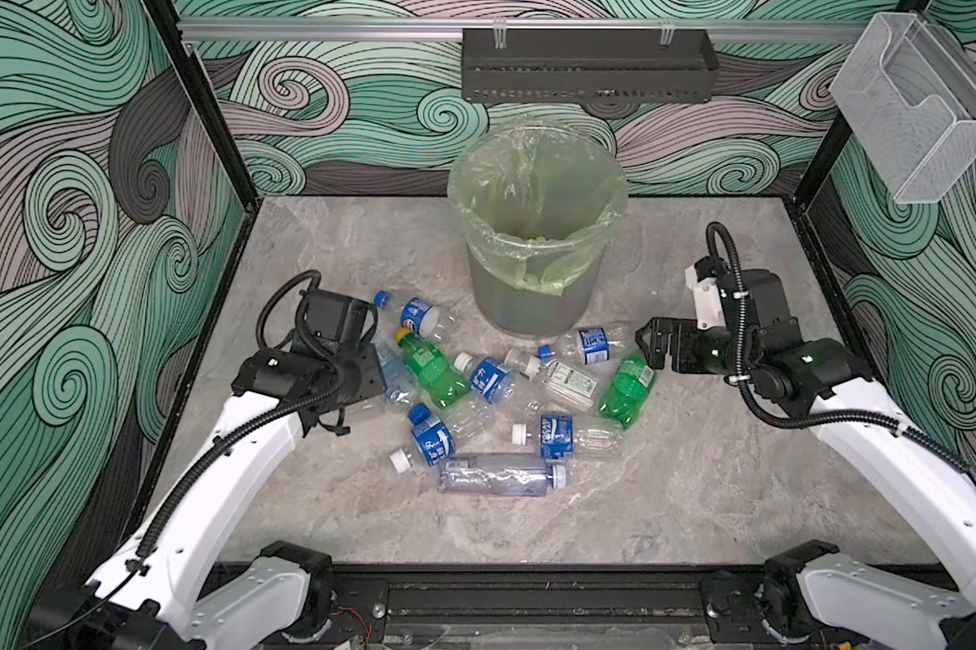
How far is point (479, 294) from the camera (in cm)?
103.9
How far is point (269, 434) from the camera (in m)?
0.498
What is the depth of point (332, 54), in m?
1.024
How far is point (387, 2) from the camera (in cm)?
95.1
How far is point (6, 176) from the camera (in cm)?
66.5
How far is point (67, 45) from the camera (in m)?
0.755
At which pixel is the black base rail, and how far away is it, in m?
(398, 607), 0.764 m
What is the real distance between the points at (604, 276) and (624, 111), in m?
0.321
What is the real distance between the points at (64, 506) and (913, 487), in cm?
94.7
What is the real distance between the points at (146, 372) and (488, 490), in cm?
57.6
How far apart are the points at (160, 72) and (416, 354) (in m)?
0.631
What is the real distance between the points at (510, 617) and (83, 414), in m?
0.633
